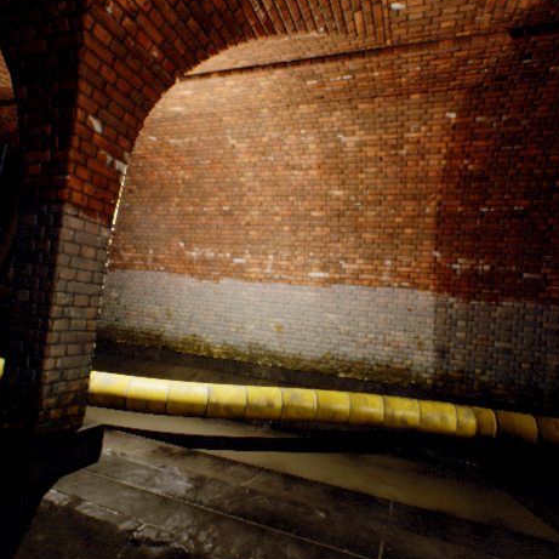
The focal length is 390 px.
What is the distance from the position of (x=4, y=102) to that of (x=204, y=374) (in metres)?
5.88

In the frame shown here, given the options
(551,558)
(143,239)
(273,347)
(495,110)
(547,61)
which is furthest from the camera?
(143,239)

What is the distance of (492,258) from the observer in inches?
247

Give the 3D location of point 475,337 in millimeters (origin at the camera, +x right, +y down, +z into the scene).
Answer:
(3149, 946, 6274)

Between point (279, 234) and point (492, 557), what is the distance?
5.94 metres

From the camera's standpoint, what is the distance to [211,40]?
3.45 meters

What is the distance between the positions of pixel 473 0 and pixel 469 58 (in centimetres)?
70

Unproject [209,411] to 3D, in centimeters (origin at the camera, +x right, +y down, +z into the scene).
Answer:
(-87, 163, 471)

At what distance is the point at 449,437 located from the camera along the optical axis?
5.56 metres

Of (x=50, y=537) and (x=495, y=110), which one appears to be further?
(x=495, y=110)

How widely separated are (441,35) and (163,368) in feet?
22.7

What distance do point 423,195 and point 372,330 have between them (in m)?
2.39

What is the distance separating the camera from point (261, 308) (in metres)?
7.54

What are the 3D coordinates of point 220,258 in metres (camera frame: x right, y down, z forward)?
(-1.22, -0.41, 7.91)

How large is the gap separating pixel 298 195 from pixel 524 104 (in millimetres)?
3500

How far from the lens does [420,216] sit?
6544 millimetres

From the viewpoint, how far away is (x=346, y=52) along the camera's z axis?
467cm

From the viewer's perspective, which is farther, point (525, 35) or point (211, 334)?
point (211, 334)

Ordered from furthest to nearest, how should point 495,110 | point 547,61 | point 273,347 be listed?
point 273,347
point 495,110
point 547,61

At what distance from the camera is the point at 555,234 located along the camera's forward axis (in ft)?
19.6

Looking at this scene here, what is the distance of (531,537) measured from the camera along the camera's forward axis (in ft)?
10.3

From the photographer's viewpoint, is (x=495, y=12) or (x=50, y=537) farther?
(x=495, y=12)

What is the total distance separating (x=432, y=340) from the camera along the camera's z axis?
6.48 meters
